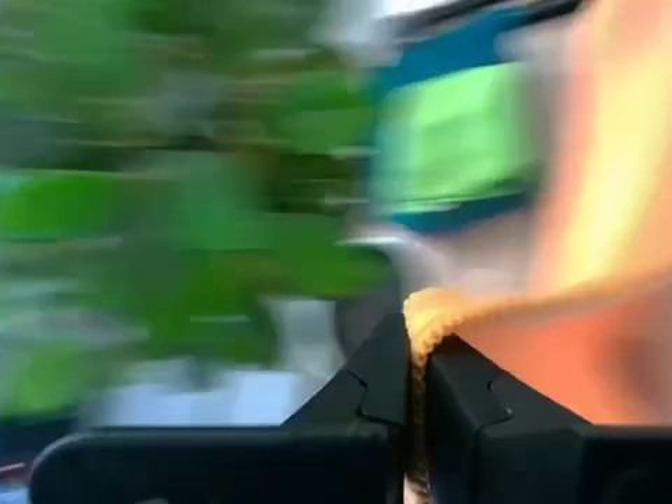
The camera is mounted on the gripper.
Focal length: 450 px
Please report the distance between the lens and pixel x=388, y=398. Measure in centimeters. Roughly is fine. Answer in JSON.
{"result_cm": 6}

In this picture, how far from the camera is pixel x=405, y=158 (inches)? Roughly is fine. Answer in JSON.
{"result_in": 21}

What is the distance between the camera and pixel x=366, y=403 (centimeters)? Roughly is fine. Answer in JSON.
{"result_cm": 6}

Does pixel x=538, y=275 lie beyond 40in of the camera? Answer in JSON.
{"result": false}

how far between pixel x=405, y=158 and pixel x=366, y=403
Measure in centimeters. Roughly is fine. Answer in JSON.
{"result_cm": 49}

